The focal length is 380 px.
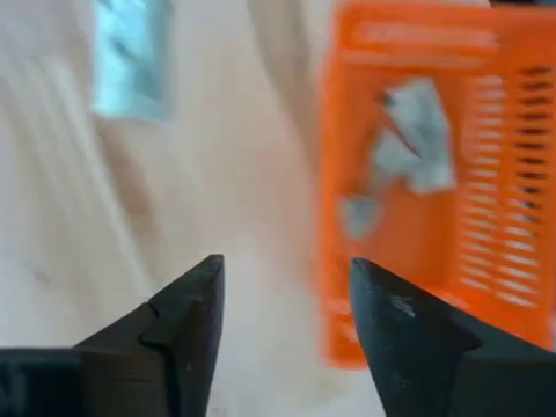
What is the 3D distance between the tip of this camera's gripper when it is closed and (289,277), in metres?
0.107

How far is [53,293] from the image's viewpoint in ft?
0.626

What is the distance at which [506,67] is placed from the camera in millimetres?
189

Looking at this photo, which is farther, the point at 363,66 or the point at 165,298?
the point at 363,66

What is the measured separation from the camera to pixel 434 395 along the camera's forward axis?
0.221ft

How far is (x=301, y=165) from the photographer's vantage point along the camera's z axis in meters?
0.208

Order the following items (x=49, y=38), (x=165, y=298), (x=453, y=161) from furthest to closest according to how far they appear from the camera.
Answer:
1. (x=453, y=161)
2. (x=49, y=38)
3. (x=165, y=298)

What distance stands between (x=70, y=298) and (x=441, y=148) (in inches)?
8.42

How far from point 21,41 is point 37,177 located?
66 millimetres

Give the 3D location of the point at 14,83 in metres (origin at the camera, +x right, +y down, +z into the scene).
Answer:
(-0.129, -0.061, 0.176)

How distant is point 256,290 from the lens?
0.695ft

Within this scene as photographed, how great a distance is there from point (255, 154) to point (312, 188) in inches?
1.44

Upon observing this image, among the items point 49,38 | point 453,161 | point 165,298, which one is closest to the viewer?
point 165,298

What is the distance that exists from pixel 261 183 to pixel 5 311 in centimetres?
15.1

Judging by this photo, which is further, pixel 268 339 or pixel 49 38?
pixel 268 339

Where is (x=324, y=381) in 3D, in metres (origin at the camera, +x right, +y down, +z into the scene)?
(0.028, 0.105, 0.228)

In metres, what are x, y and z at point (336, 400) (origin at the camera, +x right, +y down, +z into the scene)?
(0.036, 0.118, 0.231)

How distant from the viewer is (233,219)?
20.4cm

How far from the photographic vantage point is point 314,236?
0.214 meters

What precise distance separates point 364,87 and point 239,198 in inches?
3.53

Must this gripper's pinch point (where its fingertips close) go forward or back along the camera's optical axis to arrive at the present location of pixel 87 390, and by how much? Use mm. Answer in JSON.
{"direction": "back", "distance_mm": 75}

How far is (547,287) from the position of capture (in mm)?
182

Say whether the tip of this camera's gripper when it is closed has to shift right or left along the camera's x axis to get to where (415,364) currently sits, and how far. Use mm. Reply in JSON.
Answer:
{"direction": "right", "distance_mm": 22}

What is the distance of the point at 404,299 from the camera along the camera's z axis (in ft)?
0.263

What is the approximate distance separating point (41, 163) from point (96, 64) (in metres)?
0.057

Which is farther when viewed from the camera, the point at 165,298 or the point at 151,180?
the point at 151,180

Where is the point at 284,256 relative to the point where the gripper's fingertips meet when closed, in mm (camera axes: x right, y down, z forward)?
(-1, 7, 103)
